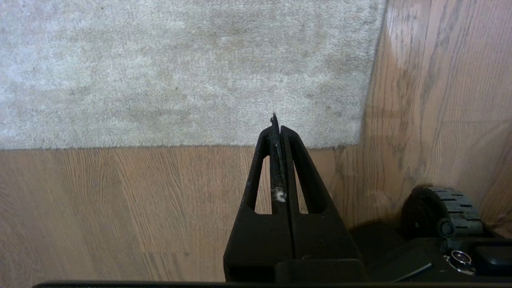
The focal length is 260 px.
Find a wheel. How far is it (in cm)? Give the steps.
Location: (436, 206)
Edges: (401, 213), (476, 210)
Span in pixels = sqrt((476 - 401)^2 + (213 - 210)^2) = 75 px
Real span ≈ 14.1 cm
Depth = focal length * real span / span in pixels = 260 * 14.1 / 75 = 48.9 cm
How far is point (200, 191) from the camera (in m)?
0.549
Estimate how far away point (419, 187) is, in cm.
54.3
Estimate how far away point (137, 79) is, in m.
0.447
